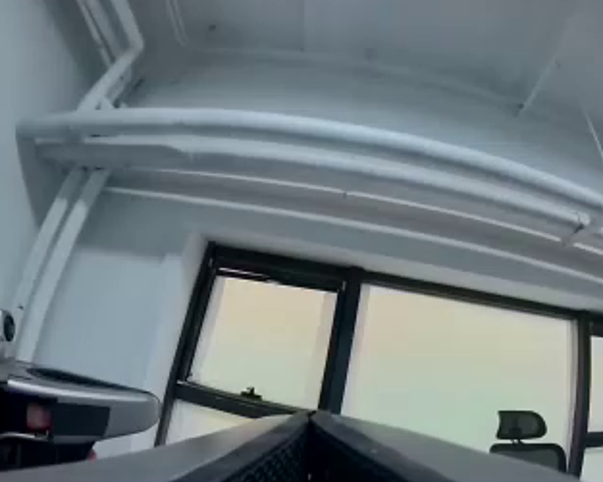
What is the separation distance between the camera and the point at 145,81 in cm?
192.8

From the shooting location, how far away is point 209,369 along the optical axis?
1.53m

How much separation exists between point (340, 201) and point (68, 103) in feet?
5.70

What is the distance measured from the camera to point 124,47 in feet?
4.88

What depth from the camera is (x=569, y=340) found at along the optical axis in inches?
56.97

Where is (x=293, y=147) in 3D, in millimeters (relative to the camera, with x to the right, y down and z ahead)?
(-35, -411, 1262)

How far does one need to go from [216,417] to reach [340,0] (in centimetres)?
253.9

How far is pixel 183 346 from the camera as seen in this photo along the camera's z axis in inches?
59.44

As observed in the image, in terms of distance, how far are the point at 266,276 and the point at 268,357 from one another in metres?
0.46

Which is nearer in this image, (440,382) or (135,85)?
(440,382)

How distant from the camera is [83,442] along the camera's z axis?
4.96 inches

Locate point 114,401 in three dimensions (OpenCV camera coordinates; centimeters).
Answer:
(-11.5, 9.4, 14.4)

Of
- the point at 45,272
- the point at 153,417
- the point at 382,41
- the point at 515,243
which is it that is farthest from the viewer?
the point at 382,41

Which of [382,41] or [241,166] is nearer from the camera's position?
[241,166]

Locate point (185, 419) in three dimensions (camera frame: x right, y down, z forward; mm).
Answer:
(-654, 973, 1384)

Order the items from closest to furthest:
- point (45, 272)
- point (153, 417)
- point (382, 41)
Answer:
1. point (153, 417)
2. point (45, 272)
3. point (382, 41)

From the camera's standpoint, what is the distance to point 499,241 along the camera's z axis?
1403mm

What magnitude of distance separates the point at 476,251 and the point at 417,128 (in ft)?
2.64

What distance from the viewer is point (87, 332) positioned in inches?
51.29

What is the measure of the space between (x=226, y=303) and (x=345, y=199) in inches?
35.91

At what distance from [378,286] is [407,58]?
1544 millimetres

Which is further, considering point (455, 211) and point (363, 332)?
point (363, 332)

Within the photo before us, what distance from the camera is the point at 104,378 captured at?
1.21 metres
